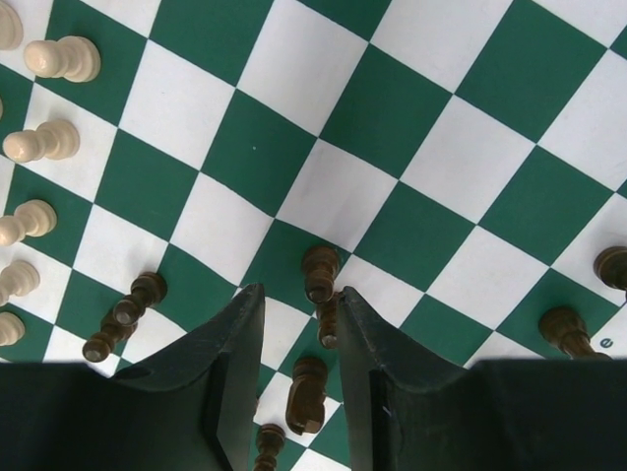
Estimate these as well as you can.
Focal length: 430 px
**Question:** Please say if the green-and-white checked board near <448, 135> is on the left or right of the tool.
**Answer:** right

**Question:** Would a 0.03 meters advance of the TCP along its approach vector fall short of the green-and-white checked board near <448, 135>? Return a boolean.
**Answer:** true

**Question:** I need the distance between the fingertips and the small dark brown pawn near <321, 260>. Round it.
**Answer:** 0.03 meters

